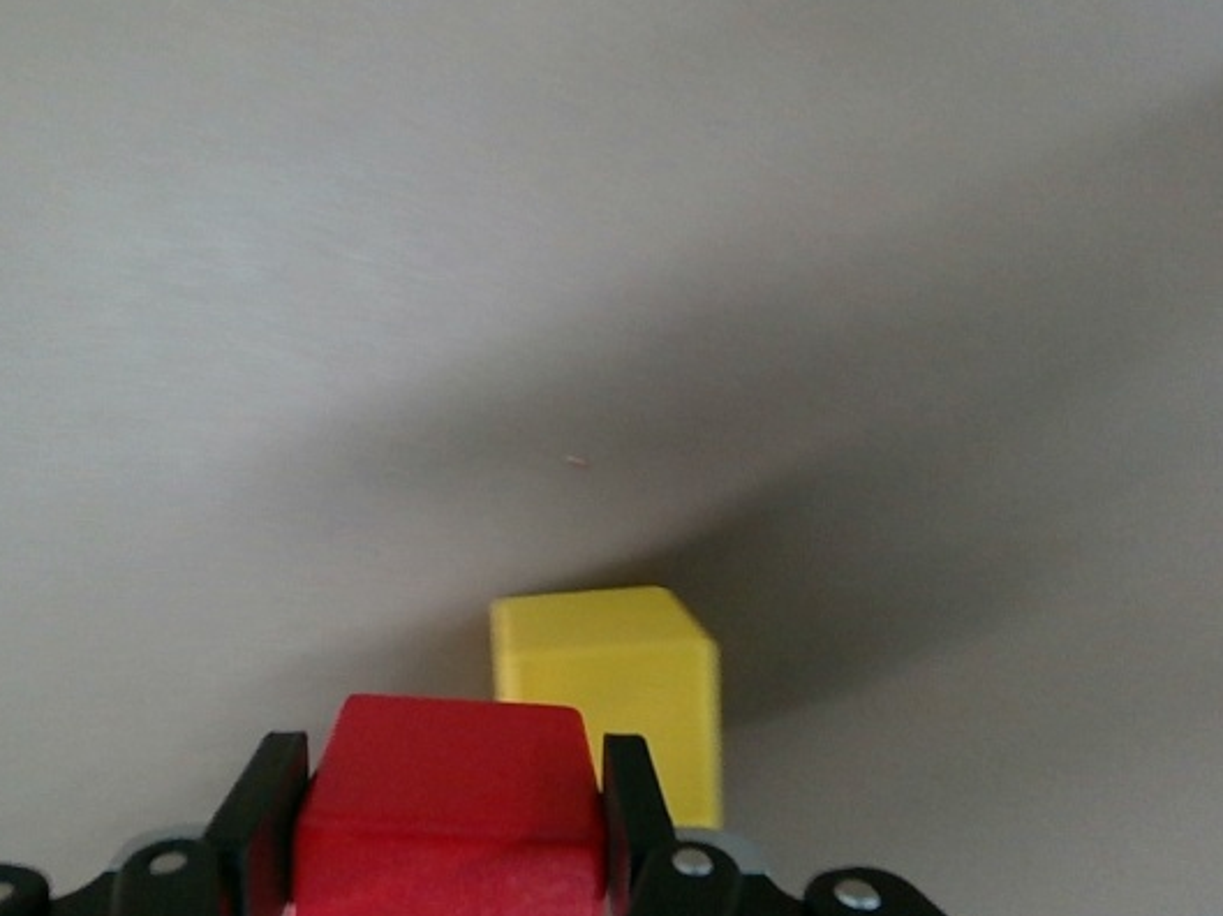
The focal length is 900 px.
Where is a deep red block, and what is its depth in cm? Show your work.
Position in the image: (447, 866)
Edge pixels: (297, 841), (602, 841)
Size in pixels = 602 − 297 = 305 px
Actual size ≈ 4.6 cm
Depth = focal length × actual size ÷ size in pixels = 900 × 4.6 ÷ 305 = 13.6 cm
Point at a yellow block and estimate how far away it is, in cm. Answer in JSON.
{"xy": [627, 658], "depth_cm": 21.3}
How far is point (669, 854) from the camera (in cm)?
11.5
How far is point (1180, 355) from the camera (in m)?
0.261
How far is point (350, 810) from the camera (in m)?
0.139
